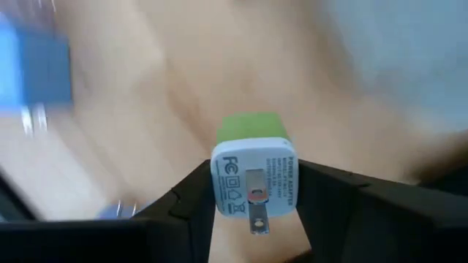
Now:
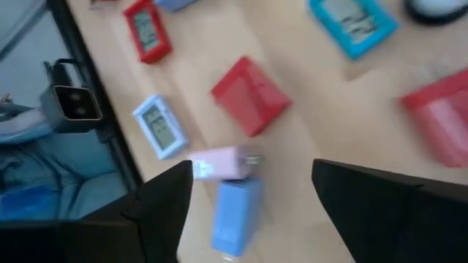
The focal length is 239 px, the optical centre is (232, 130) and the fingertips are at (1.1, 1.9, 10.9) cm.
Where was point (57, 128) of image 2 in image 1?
out of view
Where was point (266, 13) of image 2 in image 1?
out of view
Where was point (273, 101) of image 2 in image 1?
out of view
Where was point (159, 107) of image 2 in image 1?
out of view
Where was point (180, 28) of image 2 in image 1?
out of view
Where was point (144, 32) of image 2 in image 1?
out of view
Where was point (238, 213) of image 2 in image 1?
[14, 69]
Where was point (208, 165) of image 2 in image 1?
out of view
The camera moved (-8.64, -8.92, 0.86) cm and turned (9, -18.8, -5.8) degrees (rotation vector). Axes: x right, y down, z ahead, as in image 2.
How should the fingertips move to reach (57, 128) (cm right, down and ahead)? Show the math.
Same point in image 1: out of view, so can't triangulate
Depth ≈ 24.6 cm
Right of the camera ≈ -18.3 cm
Down from the camera ≈ -0.1 cm
Offset = (right, down, depth) − fingertips = (-18.3, -0.1, 24.6) − (1.1, 1.9, 10.9) = (-19.4, -2.0, 13.7) cm
Would the fingertips close on that exact spot? no
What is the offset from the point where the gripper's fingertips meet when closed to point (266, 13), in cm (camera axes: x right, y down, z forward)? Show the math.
Same point in image 1: out of view, so can't triangulate
Depth ≈ 22.0 cm
Right of the camera = (x − centre x) × depth / focal length = (266 − 232) × 22.0 / 239 = 3.1 cm
Down from the camera = (y − centre y) × depth / focal length = (13 − 130) × 22.0 / 239 = -10.8 cm
Offset = (right, down, depth) − fingertips = (3.1, -10.8, 22.0) − (1.1, 1.9, 10.9) = (2.0, -12.7, 11.1) cm
Would the fingertips close on that exact spot? no
